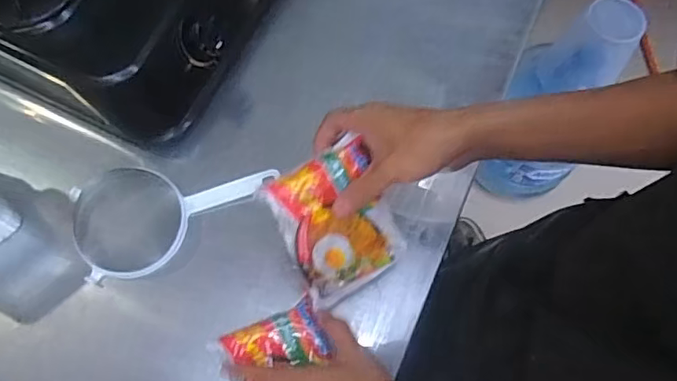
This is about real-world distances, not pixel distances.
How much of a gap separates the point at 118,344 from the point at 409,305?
29.3 cm

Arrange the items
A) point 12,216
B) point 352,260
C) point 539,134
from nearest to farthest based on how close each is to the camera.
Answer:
1. point 539,134
2. point 352,260
3. point 12,216

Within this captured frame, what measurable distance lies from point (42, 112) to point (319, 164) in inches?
14.90

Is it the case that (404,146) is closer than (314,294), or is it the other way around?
(404,146)

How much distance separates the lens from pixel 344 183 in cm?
46.4

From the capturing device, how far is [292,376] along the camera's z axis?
468 mm

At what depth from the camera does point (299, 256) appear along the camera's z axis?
500 millimetres

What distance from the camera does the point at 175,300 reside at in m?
0.555

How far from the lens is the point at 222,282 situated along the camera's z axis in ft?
1.792

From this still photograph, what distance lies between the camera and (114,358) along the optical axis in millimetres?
547

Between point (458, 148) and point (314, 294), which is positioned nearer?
point (458, 148)

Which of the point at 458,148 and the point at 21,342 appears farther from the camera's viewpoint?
the point at 21,342

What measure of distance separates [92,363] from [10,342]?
0.258 ft

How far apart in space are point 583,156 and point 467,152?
0.088 metres

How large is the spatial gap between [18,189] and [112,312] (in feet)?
0.556

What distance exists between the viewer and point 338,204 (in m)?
0.469

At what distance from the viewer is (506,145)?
44.0cm

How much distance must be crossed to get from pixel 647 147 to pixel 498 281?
0.526 ft

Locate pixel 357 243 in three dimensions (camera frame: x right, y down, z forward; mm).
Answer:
(17, 48, 505)

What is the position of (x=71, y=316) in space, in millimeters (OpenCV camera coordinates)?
(-263, 125, 549)

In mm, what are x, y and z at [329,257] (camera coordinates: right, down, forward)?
(-8, 61, 506)

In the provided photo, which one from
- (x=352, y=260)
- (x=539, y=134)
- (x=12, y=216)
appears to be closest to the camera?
(x=539, y=134)

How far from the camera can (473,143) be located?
44.0 centimetres
